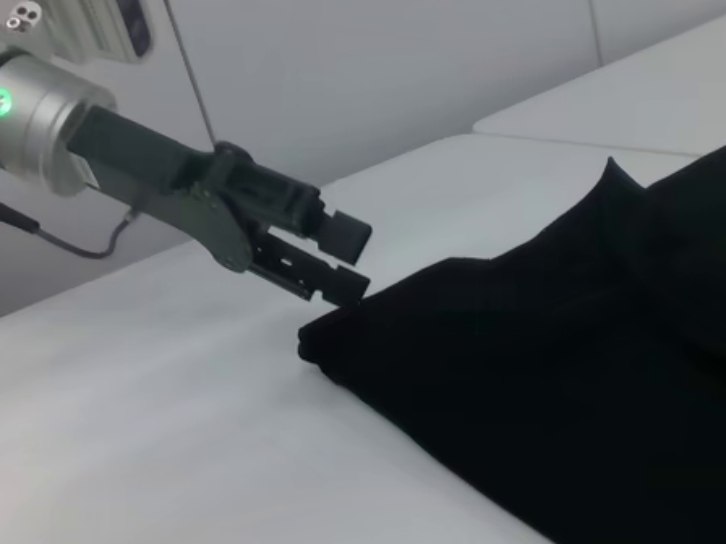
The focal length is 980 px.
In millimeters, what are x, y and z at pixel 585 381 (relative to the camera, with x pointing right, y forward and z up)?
(91, 403, -45)

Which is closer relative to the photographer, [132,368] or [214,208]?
[214,208]

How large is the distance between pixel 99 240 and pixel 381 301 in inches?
14.55

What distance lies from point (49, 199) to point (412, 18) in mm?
357

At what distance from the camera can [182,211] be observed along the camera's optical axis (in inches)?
17.82

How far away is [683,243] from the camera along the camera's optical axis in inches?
19.75

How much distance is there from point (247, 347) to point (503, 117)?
0.428 m

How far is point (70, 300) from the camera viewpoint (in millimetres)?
705

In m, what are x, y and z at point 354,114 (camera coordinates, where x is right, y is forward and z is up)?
(-0.008, 0.888, 0.144)

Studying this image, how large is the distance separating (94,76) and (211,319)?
0.983 feet

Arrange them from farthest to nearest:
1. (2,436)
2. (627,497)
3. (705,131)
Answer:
(705,131), (2,436), (627,497)

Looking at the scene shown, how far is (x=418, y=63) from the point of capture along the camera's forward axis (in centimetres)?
90.2

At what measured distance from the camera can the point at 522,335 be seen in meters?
0.455

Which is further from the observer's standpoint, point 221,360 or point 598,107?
point 598,107

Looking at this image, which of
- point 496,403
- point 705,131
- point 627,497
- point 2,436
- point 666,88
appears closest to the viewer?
point 627,497

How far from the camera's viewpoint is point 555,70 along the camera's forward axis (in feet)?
3.155

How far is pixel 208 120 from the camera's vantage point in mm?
836

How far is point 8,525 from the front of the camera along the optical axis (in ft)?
1.381

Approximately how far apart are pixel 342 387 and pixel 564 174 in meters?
0.285

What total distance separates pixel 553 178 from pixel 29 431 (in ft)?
1.217

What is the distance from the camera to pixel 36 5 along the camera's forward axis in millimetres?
499

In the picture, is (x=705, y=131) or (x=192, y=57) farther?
(x=192, y=57)

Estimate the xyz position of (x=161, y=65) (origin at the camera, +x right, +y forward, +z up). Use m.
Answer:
(-0.167, 0.807, 0.171)
